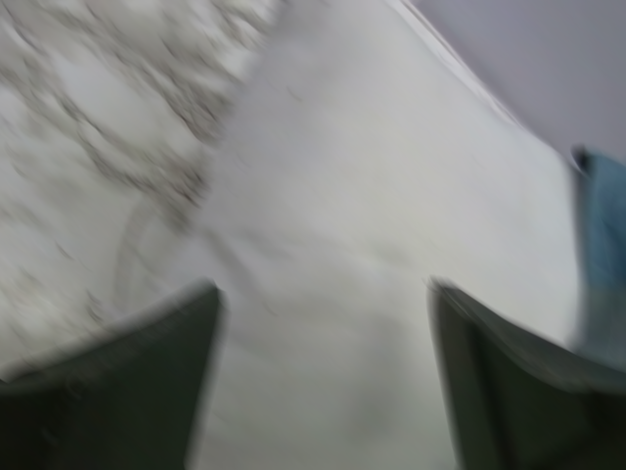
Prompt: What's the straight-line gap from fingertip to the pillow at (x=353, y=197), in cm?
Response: about 5.4 cm

